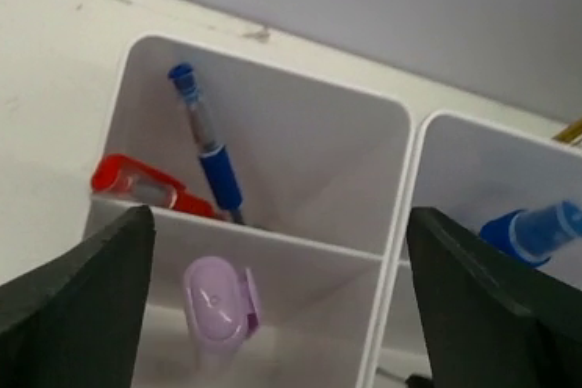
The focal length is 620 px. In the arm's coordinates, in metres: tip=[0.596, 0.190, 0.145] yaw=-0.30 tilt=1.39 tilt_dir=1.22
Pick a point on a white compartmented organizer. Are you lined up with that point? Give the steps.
White compartmented organizer: at (249, 63)
Spot straight below the gripper: (180, 349)
Gap right in the picture ≈ -0.004 m
Gap up in the picture ≈ 0.061 m
Picture right, in the arm's axes = (cos(yaw), sin(yaw)) = (cos(-0.30), sin(-0.30)) = (0.955, -0.296)
Picture up, in the arm's axes = (-sin(yaw), cos(yaw)) = (0.296, 0.955)
Move = gap right * picture right + gap up * picture up = -0.004 * (0.955, -0.296) + 0.061 * (0.296, 0.955) = (0.014, 0.059) m
New position = tip + move = (0.596, 0.190) + (0.014, 0.059) = (0.610, 0.249) m
Distance to move = sqrt(0.014^2 + 0.059^2) = 0.061 m
Lined up (within 0.02 m)? 0.061 >= 0.02, so no
